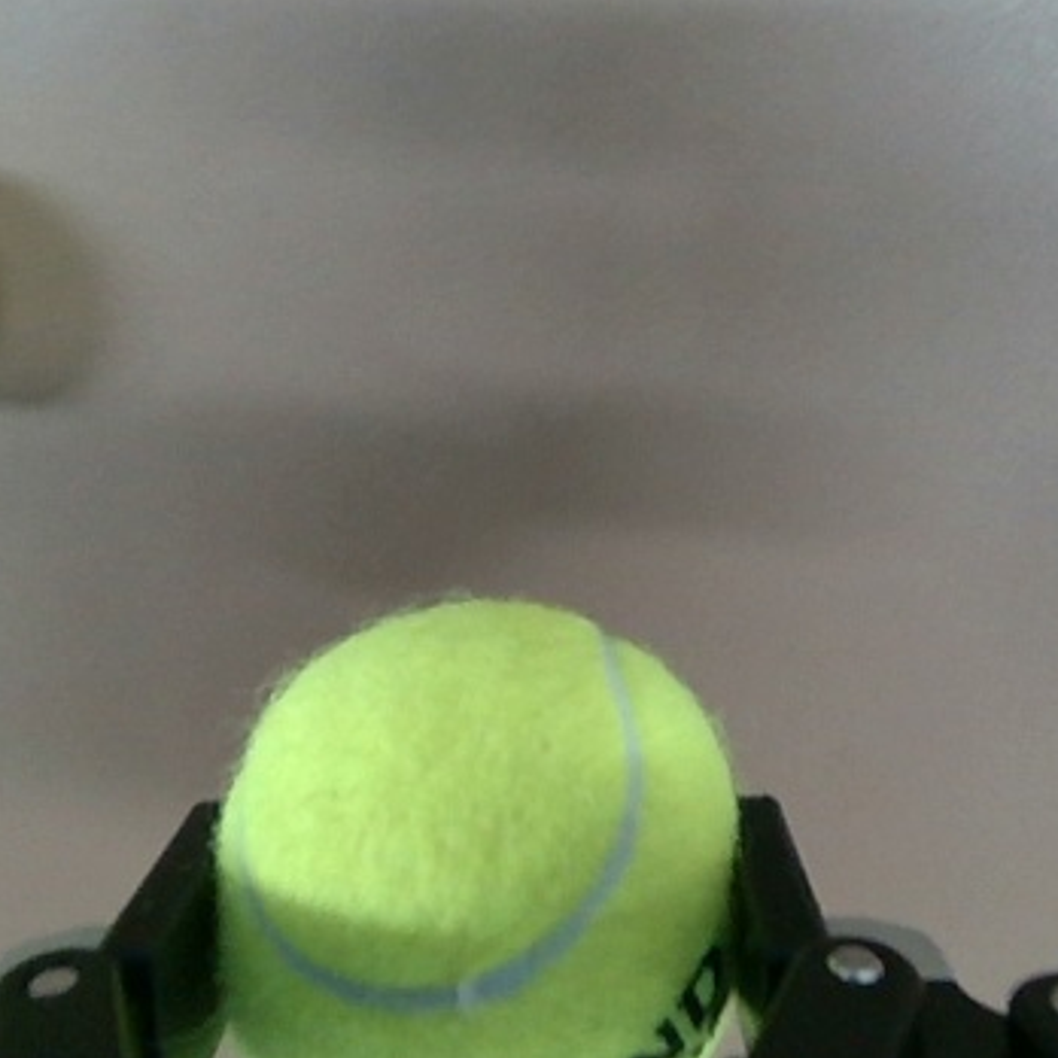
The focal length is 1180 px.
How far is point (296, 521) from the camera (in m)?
0.326
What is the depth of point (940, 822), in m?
0.311
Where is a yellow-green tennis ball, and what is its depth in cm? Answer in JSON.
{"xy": [478, 822], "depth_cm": 12.1}
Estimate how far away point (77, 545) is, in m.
0.346
